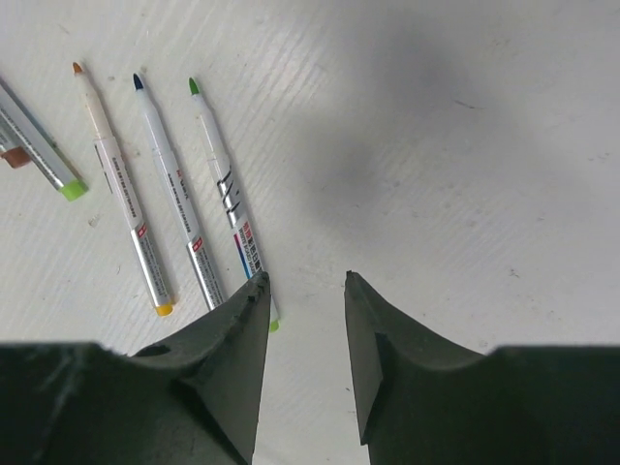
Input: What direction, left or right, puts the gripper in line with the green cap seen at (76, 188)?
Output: left
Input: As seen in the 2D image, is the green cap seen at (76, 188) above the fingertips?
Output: yes
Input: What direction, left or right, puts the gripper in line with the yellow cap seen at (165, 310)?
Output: left
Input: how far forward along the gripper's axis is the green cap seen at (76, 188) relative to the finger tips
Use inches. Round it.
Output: 2 in
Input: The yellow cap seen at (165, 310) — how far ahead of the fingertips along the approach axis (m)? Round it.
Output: 0.02 m
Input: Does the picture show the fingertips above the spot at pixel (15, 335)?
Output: yes
